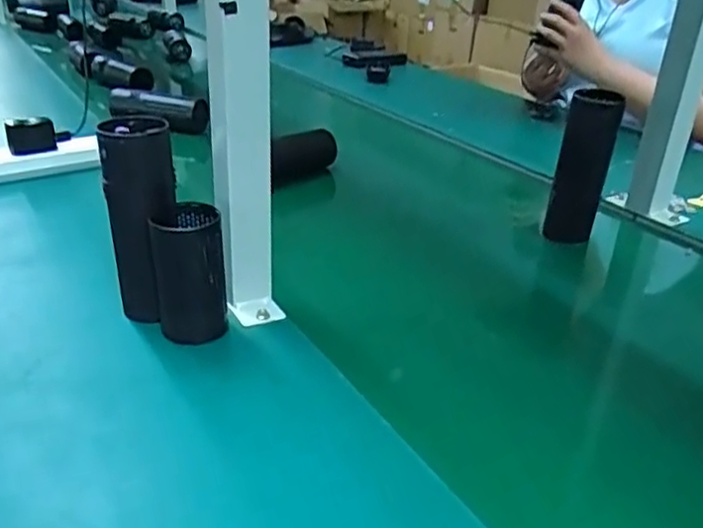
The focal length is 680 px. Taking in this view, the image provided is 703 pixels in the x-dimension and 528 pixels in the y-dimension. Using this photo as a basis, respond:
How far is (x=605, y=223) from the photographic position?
88.4 centimetres

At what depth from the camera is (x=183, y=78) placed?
1631 mm

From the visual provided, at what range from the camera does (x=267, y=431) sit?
45.6cm

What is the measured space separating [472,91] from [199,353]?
1121 millimetres

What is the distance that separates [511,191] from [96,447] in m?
1.096

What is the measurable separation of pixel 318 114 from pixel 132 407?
1.036 meters

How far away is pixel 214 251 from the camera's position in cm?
51.6

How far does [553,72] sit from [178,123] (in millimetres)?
660

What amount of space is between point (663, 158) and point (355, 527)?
0.630m

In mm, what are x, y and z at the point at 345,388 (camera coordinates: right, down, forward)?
(-5, 91, 493)

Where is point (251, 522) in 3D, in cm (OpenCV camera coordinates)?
(-5.8, 15.0, 38.4)

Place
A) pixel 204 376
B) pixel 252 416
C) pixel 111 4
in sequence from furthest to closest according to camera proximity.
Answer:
pixel 111 4
pixel 204 376
pixel 252 416

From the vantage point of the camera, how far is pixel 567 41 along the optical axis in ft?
3.883

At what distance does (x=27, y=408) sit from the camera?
18.42 inches

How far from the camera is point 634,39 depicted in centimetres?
119.7

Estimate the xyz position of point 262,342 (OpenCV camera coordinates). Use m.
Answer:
(-0.074, 0.065, 0.559)

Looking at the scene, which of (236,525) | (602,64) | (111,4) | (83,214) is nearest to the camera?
(236,525)

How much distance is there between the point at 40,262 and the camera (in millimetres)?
661

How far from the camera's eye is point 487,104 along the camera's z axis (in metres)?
1.413

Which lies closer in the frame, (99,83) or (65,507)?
(65,507)

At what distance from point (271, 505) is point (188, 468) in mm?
66

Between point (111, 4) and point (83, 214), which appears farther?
point (111, 4)

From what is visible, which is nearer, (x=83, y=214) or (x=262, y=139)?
(x=262, y=139)
